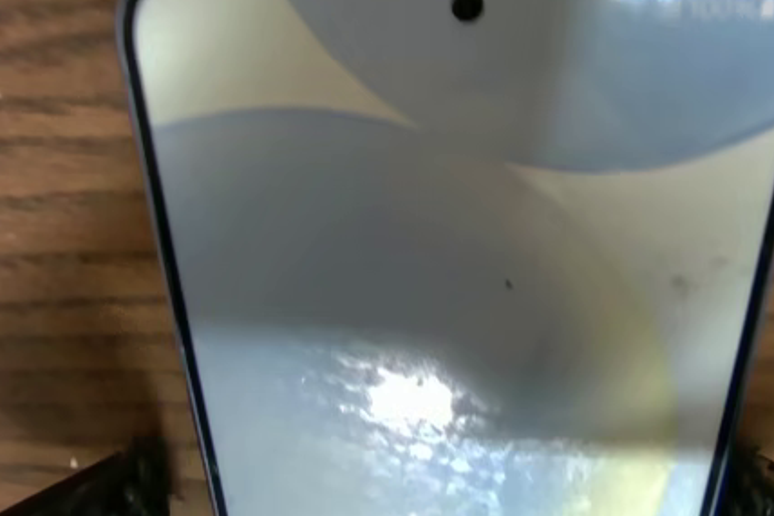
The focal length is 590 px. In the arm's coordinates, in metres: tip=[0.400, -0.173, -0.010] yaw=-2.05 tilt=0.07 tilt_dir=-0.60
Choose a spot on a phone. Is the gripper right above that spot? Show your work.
Phone: pixel (465, 216)
Spot straight below the gripper: (442, 479)
Offset right in the picture ~ 0.003 m
Offset up in the picture ~ 0.046 m
Picture right, in the arm's axes = (cos(yaw), sin(yaw)) = (cos(-2.05), sin(-2.05)) = (-0.461, -0.887)
Picture up, in the arm's axes = (-sin(yaw), cos(yaw)) = (0.887, -0.461)
Move = offset right * picture right + offset up * picture up = 0.003 * (-0.461, -0.887) + 0.046 * (0.887, -0.461) = (0.039, -0.024) m
Target = tip + move = (0.400, -0.173) + (0.039, -0.024) = (0.439, -0.197) m
Distance to move = sqrt(0.039**2 + (-0.024)**2) = 0.046 m
Lined up (within 0.02 m)? 0.046 >= 0.02, so no
